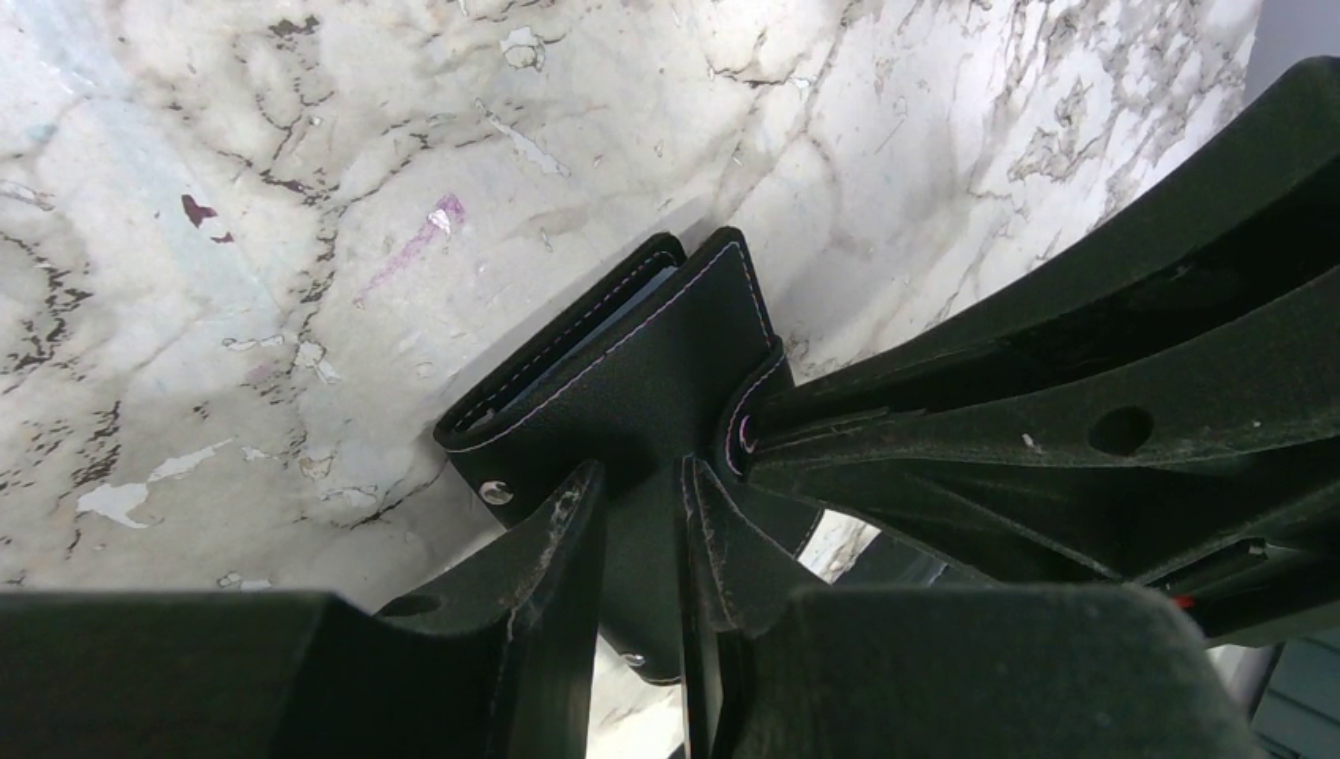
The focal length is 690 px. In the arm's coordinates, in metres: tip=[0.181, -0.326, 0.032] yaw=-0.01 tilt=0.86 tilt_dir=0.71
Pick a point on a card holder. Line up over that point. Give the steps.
Card holder: pixel (632, 372)
Where the gripper would land: (621, 462)
Error right in the picture ≈ 0.003 m
Error up in the picture ≈ 0.021 m
Picture right, in the arm's axes = (cos(yaw), sin(yaw)) = (cos(-0.01), sin(-0.01)) = (1.000, -0.010)
Picture up, in the arm's axes = (-sin(yaw), cos(yaw)) = (0.010, 1.000)
Move = error right * picture right + error up * picture up = 0.003 * (1.000, -0.010) + 0.021 * (0.010, 1.000) = (0.003, 0.021) m
New position = tip + move = (0.181, -0.326) + (0.003, 0.021) = (0.184, -0.305) m
Length of the move = sqrt(0.003^2 + 0.021^2) = 0.021 m
Lined up before the move (within 0.02 m)? 0.021 >= 0.02, so no
